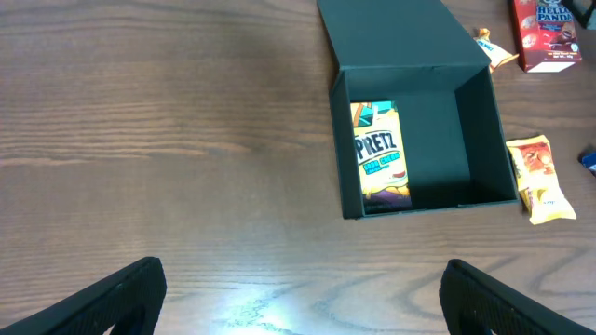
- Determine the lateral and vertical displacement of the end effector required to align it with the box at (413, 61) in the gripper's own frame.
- 142 mm to the right, then 25 mm up
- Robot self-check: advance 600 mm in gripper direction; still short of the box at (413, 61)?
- no
